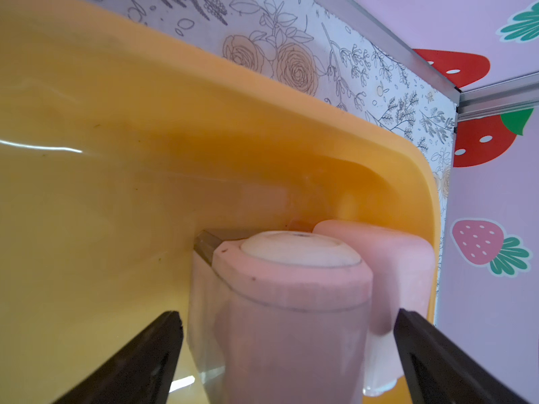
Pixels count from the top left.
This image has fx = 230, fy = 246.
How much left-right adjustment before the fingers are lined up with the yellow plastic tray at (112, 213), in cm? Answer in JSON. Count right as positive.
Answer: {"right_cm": -8}
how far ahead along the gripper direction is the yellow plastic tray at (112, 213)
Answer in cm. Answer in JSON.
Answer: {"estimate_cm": 3}
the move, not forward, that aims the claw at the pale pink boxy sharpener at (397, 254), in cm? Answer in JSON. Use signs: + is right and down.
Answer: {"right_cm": 5, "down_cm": -2}
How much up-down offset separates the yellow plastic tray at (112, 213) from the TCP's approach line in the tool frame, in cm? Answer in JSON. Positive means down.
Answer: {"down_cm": -3}
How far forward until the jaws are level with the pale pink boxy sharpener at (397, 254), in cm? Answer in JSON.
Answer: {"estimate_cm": 2}
